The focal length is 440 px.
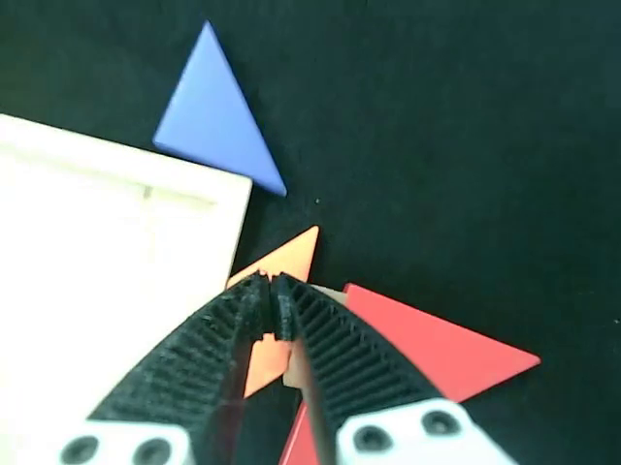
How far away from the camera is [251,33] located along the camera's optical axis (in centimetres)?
16.1

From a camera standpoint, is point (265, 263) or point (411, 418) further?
point (265, 263)

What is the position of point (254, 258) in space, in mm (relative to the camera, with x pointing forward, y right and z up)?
(150, -17, -11)

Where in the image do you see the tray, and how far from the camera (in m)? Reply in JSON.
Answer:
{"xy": [126, 160], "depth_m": 0.148}

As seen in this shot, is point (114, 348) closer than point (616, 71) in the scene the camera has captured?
Yes

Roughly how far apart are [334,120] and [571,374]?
0.396ft

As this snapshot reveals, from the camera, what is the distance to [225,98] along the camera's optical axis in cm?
15.0

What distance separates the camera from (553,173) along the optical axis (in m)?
0.161

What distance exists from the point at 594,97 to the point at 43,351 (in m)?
0.213

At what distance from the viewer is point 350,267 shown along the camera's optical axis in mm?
152

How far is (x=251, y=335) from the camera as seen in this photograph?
0.370 ft

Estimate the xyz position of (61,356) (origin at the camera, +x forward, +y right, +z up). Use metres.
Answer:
(0.141, -0.077, -0.042)

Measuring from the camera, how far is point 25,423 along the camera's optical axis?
0.137 meters

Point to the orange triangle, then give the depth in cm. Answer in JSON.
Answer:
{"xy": [288, 258], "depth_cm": 14.6}

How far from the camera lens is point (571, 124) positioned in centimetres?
16.4

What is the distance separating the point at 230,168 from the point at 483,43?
0.106m

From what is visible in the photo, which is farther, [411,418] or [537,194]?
[537,194]

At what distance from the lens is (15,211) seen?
0.145 m

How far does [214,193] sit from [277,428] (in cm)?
8.0
